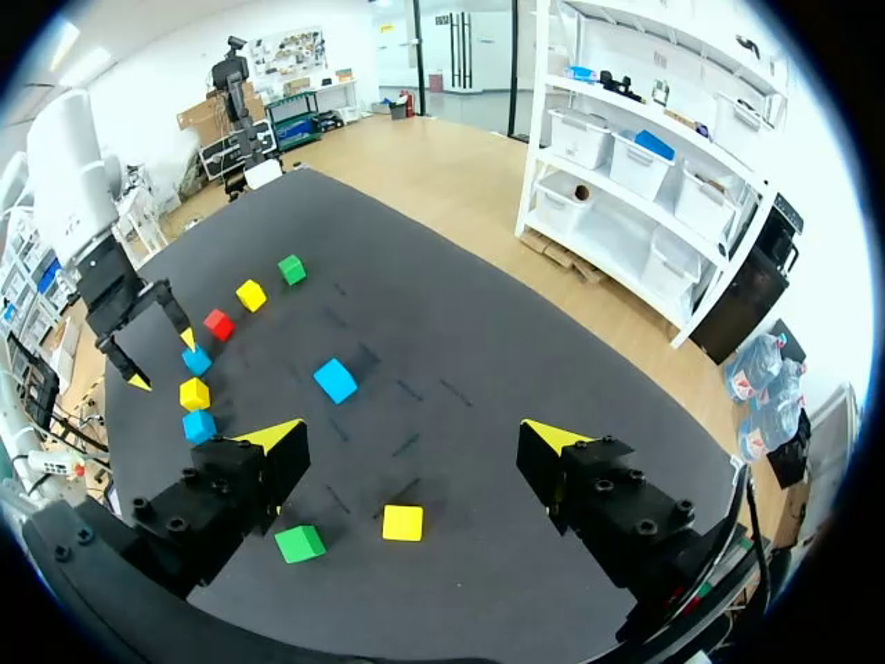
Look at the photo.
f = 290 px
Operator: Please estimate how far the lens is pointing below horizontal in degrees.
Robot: ~55 deg.
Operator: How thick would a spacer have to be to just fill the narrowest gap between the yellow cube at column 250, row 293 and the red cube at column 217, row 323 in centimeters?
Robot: ~3.2 cm.
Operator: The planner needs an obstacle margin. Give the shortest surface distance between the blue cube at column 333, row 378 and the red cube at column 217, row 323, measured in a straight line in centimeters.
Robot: ~17.7 cm.
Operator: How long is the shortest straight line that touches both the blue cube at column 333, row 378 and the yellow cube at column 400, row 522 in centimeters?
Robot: ~12.0 cm.
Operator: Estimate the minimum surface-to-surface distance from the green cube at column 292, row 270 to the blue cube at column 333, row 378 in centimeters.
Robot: ~17.4 cm.
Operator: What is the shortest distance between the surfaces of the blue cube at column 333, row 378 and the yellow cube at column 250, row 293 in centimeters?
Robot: ~17.3 cm.
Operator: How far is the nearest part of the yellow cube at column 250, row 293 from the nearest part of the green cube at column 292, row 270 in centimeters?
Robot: ~3.6 cm.
